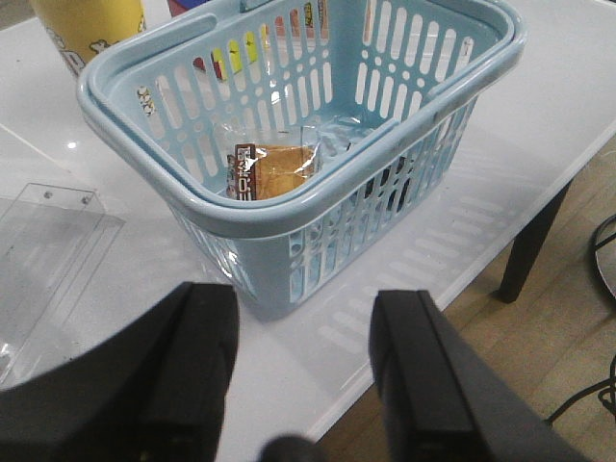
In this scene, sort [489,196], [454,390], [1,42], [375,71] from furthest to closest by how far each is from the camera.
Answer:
[1,42], [375,71], [489,196], [454,390]

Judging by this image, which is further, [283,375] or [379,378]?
[283,375]

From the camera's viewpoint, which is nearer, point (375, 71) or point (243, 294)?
point (243, 294)

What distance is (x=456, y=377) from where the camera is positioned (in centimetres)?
8.2

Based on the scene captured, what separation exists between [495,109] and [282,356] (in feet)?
1.331

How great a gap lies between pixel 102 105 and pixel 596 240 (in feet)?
4.755

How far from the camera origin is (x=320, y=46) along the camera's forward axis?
513mm

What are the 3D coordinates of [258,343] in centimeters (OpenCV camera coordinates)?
(-4.4, 11.6, 41.1)

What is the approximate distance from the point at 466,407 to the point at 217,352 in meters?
0.045

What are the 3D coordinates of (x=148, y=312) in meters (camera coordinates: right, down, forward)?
(-0.033, 0.021, 0.098)

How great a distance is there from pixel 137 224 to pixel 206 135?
0.125m

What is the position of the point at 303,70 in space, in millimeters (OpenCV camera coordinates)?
(-6, -151, 513)

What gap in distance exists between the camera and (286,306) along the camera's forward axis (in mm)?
406

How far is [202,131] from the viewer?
0.459m

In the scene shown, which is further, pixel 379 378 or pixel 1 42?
pixel 1 42

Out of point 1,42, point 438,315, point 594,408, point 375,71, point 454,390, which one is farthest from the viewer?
point 594,408

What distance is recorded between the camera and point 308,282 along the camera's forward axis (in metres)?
0.403

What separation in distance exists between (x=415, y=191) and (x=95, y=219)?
0.335 m

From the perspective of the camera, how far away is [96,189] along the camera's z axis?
0.534m

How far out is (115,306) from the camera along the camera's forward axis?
0.440 metres

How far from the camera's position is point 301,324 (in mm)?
420

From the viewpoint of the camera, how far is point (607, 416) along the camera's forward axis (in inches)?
42.52

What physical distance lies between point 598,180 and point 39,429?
1.766 metres
